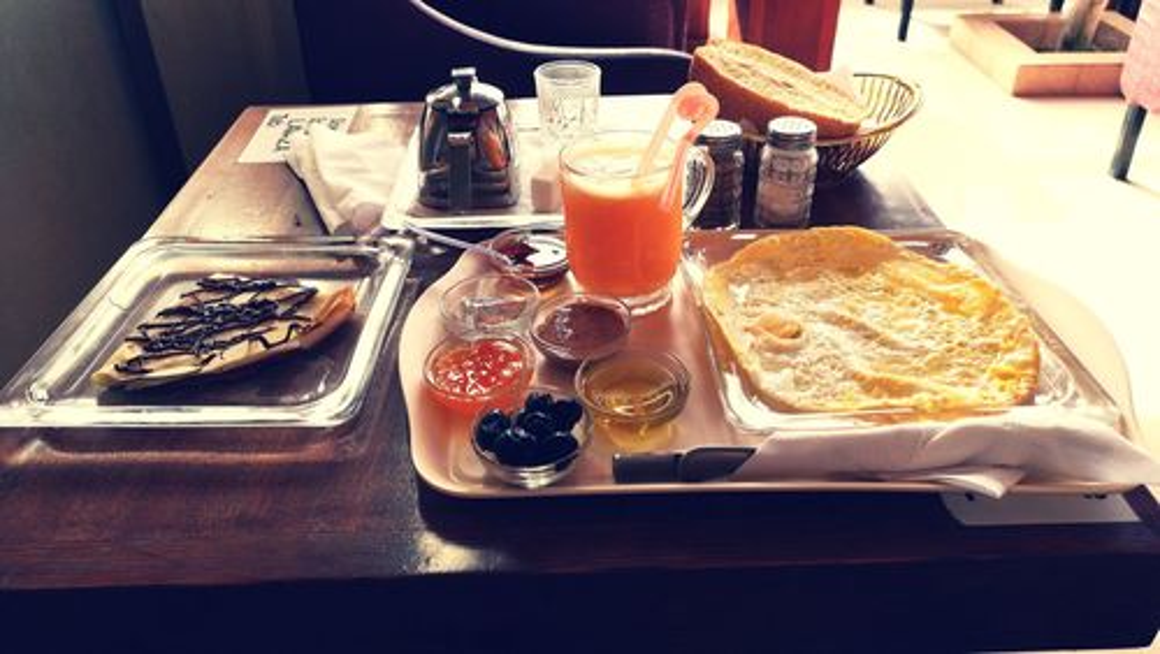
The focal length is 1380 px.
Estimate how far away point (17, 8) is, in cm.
132.8
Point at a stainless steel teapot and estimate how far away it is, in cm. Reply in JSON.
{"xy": [467, 147], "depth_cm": 102.5}
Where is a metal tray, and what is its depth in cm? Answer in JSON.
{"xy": [706, 390], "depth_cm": 83.3}
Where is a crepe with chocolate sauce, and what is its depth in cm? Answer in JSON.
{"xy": [226, 330], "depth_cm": 88.2}
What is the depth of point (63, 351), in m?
0.87
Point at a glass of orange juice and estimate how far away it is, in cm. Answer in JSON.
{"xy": [627, 214], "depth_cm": 90.3}
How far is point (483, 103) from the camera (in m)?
1.03
